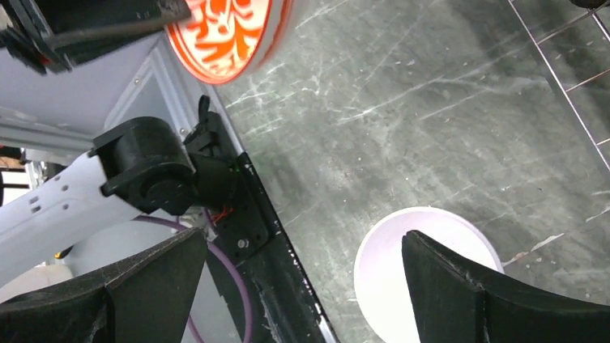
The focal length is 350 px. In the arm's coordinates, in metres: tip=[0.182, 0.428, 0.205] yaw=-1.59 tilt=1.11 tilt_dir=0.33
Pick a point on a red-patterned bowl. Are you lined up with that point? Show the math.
Red-patterned bowl: pixel (228, 40)
Where the gripper would land if lowered vertically: (436, 237)
Gap right in the image ≈ -0.063 m
Gap up in the image ≈ 0.116 m
Image right, in the arm's axes = (cos(yaw), sin(yaw)) = (cos(-1.59), sin(-1.59)) = (-0.019, -1.000)
Image up, in the arm's axes = (-sin(yaw), cos(yaw)) = (1.000, -0.019)
Move = gap right × image right + gap up × image up = -0.063 × (-0.019, -1.000) + 0.116 × (1.000, -0.019) = (0.117, 0.061) m
Goal = tip + move = (0.182, 0.428) + (0.117, 0.061) = (0.299, 0.489) m
Length of the move = √(0.117² + 0.061²) = 0.132 m
Lined up (within 0.02 m)? 0.132 ≥ 0.02, so no
